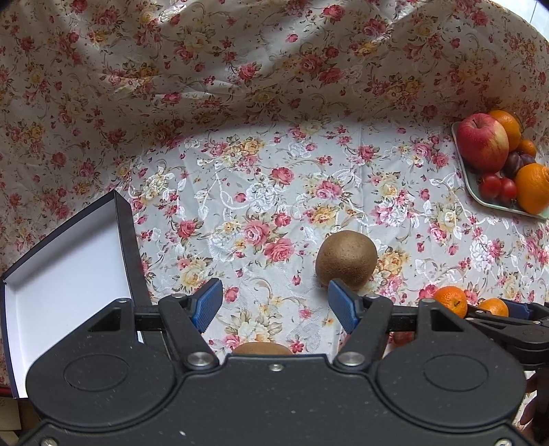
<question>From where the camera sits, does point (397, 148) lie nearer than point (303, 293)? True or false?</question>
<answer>false</answer>
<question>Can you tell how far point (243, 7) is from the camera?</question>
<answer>225 mm</answer>
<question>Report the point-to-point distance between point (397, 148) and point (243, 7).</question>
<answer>263 mm</answer>
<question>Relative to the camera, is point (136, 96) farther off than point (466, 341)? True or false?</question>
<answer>true</answer>
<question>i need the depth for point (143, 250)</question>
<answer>269 mm</answer>
